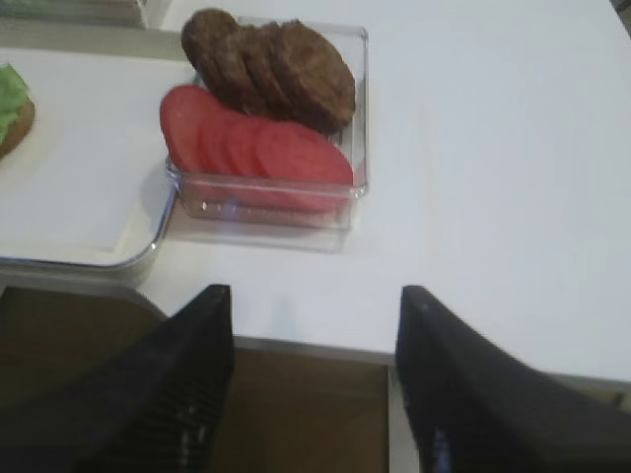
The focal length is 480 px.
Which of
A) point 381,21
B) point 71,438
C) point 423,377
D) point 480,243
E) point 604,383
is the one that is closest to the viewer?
point 71,438

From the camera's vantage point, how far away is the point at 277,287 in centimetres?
31.6

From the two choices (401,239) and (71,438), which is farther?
(401,239)

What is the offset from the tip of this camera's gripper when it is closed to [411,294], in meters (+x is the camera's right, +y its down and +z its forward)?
(0.022, -0.008, -0.010)

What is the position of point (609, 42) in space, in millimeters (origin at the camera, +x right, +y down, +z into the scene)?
(315, -193, 525)

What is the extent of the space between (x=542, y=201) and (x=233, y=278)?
24.3 centimetres

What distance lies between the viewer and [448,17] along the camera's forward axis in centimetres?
53.9

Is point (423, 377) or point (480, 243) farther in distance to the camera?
point (480, 243)

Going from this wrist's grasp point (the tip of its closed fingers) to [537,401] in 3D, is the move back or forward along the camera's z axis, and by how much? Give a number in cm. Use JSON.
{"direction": "back", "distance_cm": 5.5}

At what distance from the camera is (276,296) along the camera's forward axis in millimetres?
312

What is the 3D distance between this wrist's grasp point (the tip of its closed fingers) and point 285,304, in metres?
0.19

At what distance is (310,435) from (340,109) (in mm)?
869

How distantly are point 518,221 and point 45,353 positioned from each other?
1149 mm

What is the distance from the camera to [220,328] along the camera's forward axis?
4.23 inches

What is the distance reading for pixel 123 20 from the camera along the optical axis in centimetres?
44.3

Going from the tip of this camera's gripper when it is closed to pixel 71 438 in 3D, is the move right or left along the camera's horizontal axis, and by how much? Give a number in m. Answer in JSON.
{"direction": "left", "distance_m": 0.027}

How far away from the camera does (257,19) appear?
424mm

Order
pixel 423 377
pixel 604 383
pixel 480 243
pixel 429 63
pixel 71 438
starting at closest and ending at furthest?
pixel 71 438
pixel 423 377
pixel 604 383
pixel 480 243
pixel 429 63

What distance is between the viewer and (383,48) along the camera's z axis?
0.49 m

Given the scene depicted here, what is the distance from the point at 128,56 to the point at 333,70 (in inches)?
7.80

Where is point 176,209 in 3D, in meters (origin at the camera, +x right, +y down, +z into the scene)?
(-0.102, -0.009, 0.347)

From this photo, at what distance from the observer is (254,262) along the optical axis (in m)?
0.33

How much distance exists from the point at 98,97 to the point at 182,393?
0.40m

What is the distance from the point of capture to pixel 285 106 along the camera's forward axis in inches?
14.44

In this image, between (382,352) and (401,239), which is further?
(401,239)

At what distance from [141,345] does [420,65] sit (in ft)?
1.48

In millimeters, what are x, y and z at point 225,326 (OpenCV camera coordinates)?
(-22, 24, 112)
